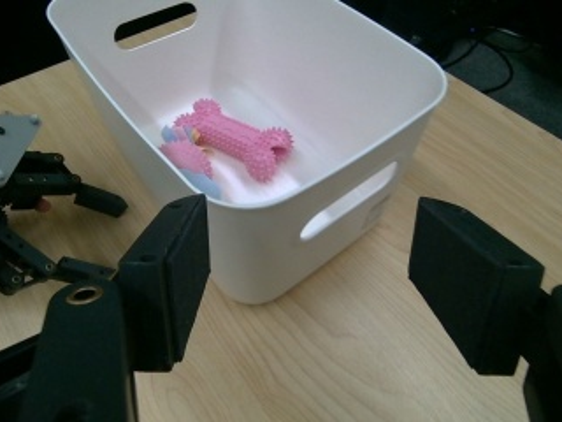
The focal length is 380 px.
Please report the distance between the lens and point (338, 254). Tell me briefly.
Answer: Point (338, 254) appears at a camera distance of 329 millimeters.
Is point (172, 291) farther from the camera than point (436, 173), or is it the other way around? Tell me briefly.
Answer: Between point (172, 291) and point (436, 173), the greater distance from the camera belongs to point (436, 173).
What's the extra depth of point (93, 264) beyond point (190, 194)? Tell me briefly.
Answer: Point (93, 264) is farther from the camera than point (190, 194) by 94 millimeters.
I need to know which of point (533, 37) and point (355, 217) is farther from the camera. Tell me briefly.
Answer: Of point (533, 37) and point (355, 217), the one with the larger depth is point (533, 37).
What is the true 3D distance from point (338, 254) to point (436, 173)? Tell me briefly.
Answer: The distance separating point (338, 254) and point (436, 173) is roughly 144 millimeters.
